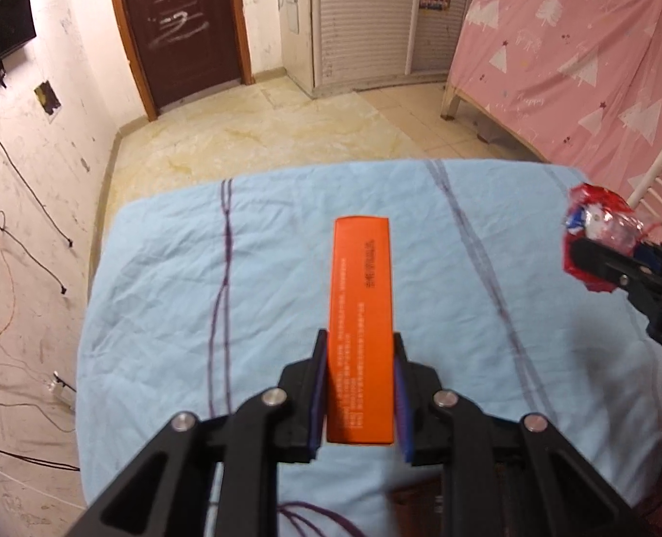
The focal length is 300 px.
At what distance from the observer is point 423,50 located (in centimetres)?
175.0

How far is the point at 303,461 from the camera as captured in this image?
68mm

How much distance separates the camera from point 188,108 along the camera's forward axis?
188.3 centimetres

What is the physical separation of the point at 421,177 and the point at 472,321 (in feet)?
0.485

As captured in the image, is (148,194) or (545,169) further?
(148,194)

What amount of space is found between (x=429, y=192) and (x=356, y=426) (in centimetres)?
22.5

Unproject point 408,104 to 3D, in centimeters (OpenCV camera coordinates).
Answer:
(50.0, -112.0, 176.4)

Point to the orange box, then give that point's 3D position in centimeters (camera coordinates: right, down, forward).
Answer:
(362,305), at (1.1, 1.4, 10.8)

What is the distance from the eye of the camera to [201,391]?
0.172 meters

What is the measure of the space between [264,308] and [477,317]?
15.2cm

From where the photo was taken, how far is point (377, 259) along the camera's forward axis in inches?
4.56

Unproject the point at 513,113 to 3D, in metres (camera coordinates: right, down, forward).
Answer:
(0.908, -0.804, 1.166)

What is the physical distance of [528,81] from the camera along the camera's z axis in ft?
3.273

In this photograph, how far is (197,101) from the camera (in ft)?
6.331

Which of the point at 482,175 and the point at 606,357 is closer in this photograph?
the point at 606,357

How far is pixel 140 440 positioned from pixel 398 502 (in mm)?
171

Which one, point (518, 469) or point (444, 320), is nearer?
point (518, 469)

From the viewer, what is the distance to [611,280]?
0.340ft
